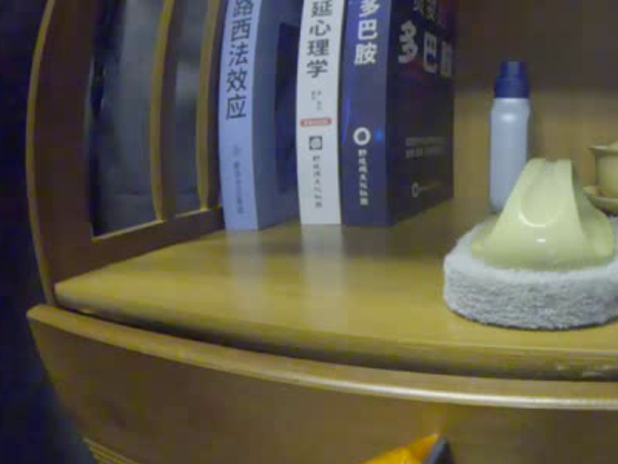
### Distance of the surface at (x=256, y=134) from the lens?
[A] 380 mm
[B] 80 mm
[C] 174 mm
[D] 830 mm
A

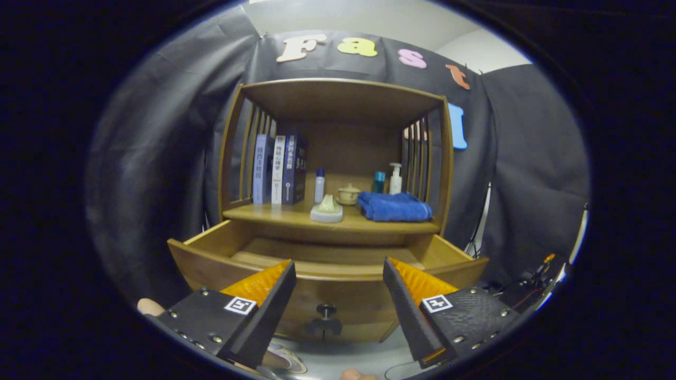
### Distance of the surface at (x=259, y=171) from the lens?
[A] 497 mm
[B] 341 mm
A

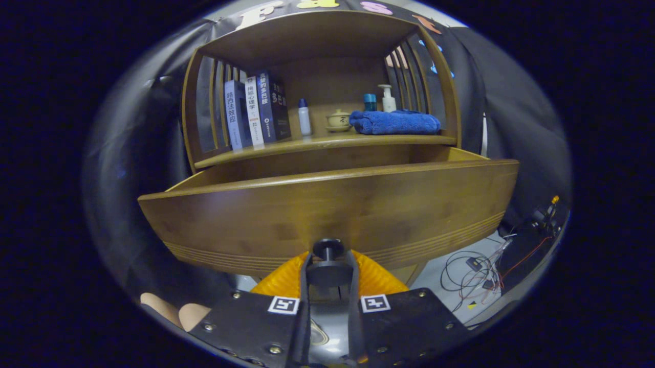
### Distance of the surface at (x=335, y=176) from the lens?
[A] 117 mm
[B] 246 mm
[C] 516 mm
A

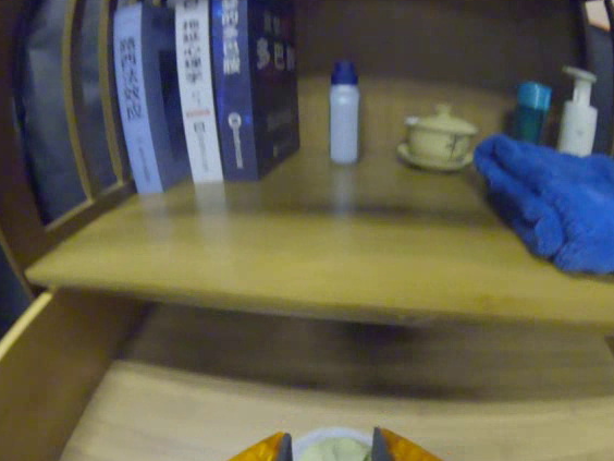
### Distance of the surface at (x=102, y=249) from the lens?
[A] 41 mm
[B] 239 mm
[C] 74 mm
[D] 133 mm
B

